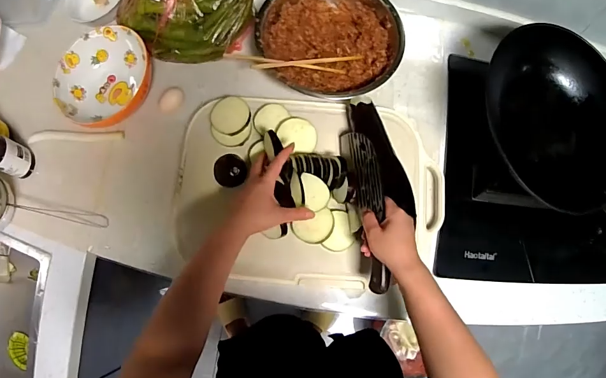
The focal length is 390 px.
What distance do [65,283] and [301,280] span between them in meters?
0.440

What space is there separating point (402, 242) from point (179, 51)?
0.493 metres

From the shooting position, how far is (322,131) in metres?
0.675

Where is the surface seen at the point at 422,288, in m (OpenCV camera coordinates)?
(0.147, 0.126, 0.462)

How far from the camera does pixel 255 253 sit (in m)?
0.649

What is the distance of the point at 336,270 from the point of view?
2.056 ft

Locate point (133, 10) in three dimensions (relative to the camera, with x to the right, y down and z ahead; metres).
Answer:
(-0.313, -0.322, 0.621)

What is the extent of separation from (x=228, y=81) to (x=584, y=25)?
761 mm

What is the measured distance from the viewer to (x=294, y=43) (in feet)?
2.296

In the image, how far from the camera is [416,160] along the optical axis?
65.8cm

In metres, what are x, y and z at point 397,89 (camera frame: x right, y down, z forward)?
(0.179, -0.183, 0.706)

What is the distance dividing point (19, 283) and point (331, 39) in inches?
40.03

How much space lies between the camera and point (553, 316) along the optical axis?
25.45 inches

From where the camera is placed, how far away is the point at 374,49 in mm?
682

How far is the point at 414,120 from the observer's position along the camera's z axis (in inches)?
27.28

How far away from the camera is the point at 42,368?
59.9 cm
